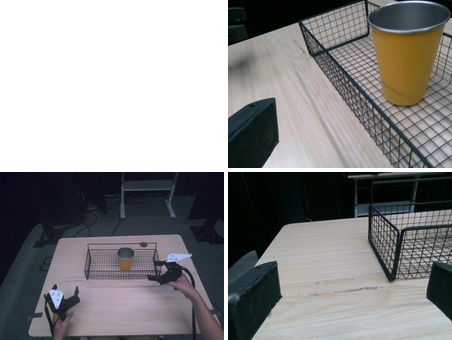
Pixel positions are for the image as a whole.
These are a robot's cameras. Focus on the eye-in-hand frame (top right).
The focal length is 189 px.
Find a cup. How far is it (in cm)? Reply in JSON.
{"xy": [406, 56], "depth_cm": 19.2}
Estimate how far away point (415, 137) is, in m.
0.22
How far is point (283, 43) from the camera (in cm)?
46.8
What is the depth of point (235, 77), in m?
0.38
